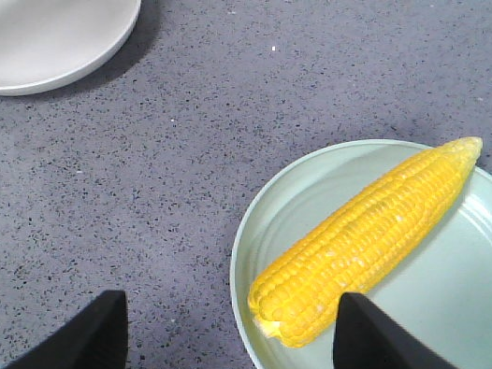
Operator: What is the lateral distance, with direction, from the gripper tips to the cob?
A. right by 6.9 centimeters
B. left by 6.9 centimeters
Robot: A
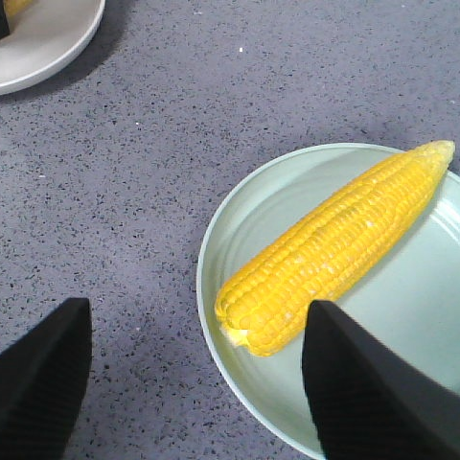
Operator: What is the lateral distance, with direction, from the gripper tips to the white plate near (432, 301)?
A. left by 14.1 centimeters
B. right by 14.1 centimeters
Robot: B
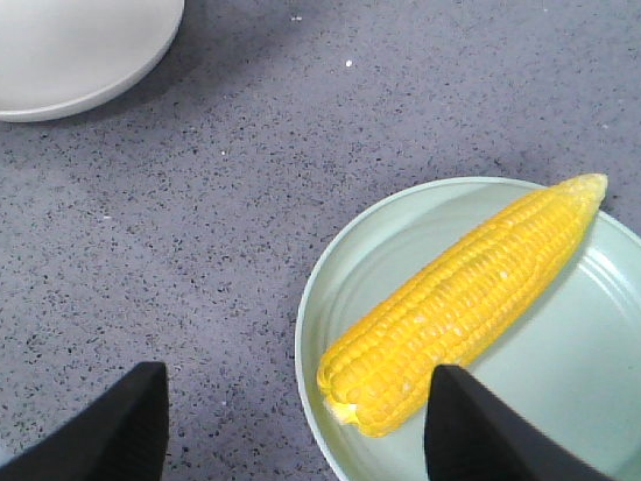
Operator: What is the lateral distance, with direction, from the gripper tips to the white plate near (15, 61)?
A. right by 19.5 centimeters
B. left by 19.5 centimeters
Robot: B
